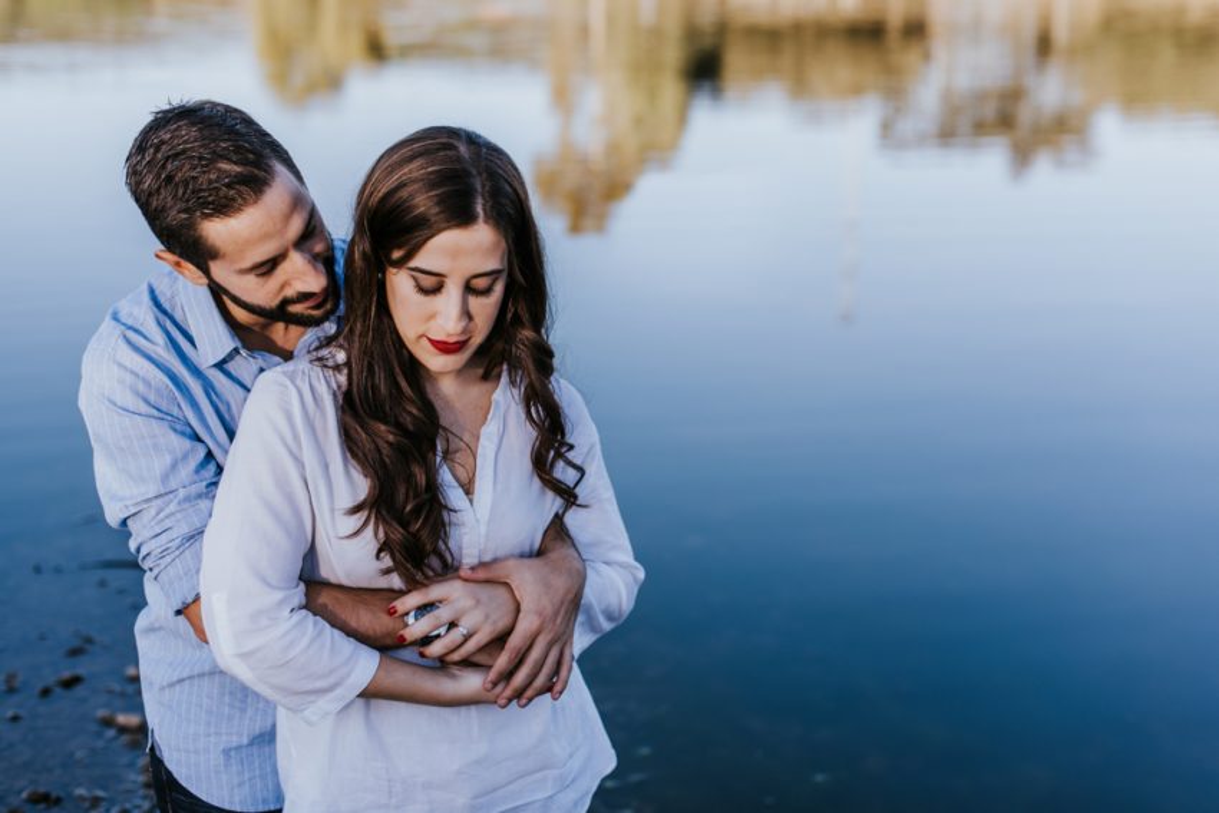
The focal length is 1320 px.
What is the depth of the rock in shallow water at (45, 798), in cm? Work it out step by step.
Endpoints: (23, 795), (62, 802)
True span ≈ 14.1 cm
Apparent span = √((62 − 23)² + (802 − 795)²) = 40 px
Distance = focal length × true span ÷ apparent span = 1320 × 14.1 ÷ 40 = 465.3 cm
